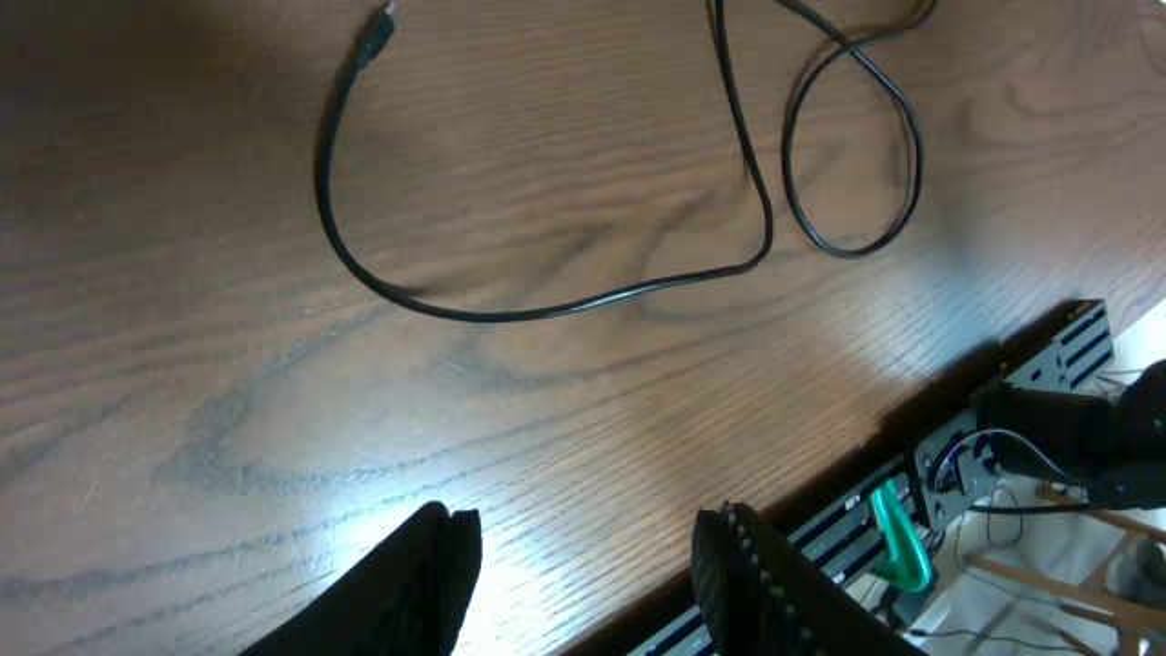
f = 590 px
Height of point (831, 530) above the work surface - 0.018 meters.
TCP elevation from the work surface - 0.189 meters.
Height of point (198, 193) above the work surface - 0.000 meters.
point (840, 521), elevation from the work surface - 0.019 meters.
